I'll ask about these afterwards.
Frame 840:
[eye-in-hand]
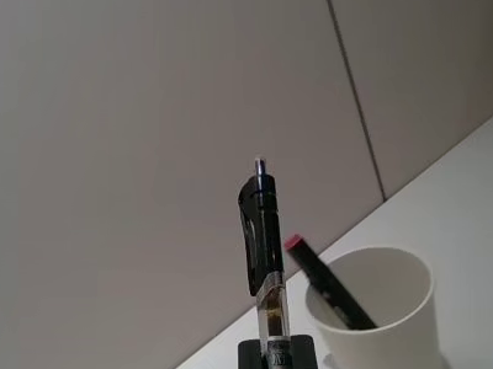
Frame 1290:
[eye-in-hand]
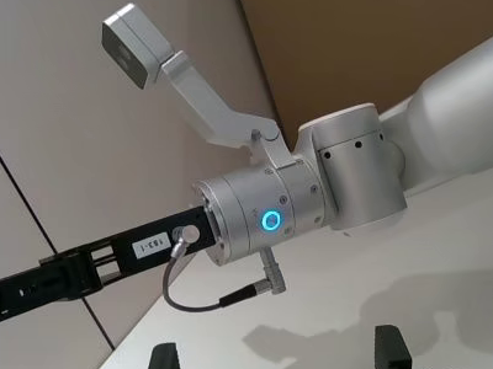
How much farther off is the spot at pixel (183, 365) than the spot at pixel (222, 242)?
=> about 22.6 cm
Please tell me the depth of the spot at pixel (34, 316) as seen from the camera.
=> about 50.6 cm
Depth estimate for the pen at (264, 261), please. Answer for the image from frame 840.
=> about 18.0 cm
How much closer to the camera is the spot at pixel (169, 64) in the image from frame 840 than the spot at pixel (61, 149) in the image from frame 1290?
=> 12.5 cm
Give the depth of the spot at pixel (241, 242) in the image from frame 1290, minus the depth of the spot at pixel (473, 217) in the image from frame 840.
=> -23.7 cm
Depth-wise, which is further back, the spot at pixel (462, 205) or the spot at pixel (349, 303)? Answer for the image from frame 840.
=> the spot at pixel (462, 205)
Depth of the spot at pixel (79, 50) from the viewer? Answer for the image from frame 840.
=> about 38.9 cm
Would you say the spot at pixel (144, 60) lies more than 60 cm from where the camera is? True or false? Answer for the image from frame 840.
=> false
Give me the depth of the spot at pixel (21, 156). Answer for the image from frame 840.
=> about 37.6 cm
